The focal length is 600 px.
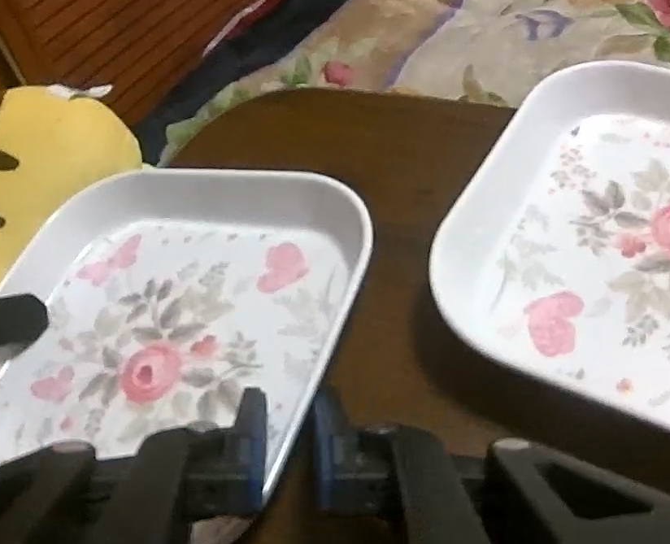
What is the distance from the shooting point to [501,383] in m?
0.16

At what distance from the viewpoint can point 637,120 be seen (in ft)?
0.71

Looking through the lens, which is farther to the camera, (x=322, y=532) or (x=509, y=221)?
(x=509, y=221)

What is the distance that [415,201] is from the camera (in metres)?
0.22

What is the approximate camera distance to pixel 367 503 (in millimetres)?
93

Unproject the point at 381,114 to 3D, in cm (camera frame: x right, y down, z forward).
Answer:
(2.2, -7.3, 27.2)

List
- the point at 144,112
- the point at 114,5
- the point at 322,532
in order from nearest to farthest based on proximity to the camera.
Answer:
the point at 322,532 → the point at 114,5 → the point at 144,112

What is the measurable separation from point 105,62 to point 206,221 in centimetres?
62.2

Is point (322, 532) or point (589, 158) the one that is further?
point (589, 158)

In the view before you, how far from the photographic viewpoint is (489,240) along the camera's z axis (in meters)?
0.19

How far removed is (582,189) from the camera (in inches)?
7.86

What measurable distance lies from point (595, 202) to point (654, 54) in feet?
2.19

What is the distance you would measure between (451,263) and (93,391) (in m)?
0.12

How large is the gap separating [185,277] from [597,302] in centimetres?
12.8

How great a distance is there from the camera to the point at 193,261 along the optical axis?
192 mm

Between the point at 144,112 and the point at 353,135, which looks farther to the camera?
the point at 144,112

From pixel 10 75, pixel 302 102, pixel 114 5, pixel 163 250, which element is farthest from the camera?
pixel 114 5

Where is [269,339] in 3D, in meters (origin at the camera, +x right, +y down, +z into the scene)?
(-0.018, 0.019, 0.166)

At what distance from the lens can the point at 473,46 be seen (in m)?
0.78

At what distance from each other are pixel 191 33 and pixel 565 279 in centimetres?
78.8

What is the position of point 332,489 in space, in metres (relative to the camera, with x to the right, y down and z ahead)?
(0.000, 0.036, 0.094)

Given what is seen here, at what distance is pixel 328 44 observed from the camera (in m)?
0.78
